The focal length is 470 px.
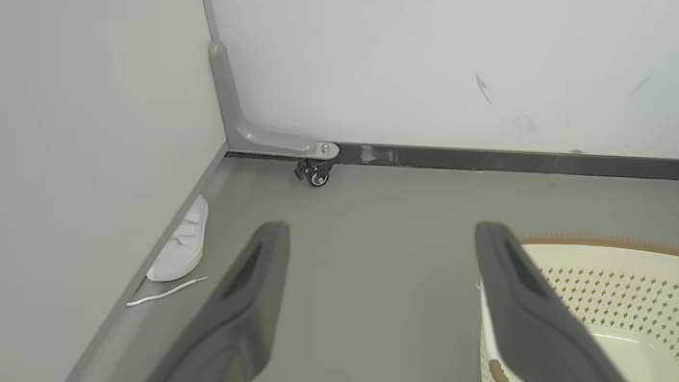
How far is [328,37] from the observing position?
2.546ft

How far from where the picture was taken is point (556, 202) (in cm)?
81.4

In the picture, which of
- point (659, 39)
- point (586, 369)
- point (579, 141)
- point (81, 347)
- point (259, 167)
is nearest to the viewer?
point (586, 369)

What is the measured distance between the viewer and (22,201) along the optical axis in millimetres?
455

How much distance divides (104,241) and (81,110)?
0.157 m

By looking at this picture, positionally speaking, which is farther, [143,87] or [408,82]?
[408,82]

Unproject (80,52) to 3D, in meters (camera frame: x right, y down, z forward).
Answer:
(-0.267, -0.143, 0.504)

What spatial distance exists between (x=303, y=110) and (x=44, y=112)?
468mm

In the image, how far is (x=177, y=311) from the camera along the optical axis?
0.707 m

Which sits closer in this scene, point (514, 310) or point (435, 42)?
point (514, 310)

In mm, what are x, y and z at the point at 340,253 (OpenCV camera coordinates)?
(1, 98, 764)

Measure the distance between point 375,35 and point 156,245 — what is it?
458 millimetres

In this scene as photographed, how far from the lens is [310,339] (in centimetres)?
65.4

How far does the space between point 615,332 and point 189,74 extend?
70.3 cm

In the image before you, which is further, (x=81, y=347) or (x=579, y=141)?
(x=579, y=141)

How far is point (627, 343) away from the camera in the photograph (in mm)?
589

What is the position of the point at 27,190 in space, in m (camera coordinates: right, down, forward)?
(-0.287, -0.002, 0.460)

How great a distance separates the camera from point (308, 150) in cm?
85.2

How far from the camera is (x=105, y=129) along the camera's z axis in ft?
1.827

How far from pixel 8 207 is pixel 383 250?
49.0 centimetres

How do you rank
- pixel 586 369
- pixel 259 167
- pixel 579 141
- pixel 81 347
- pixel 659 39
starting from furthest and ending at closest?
pixel 259 167, pixel 579 141, pixel 659 39, pixel 81 347, pixel 586 369

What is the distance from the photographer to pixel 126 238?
620 millimetres

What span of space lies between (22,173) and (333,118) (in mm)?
523
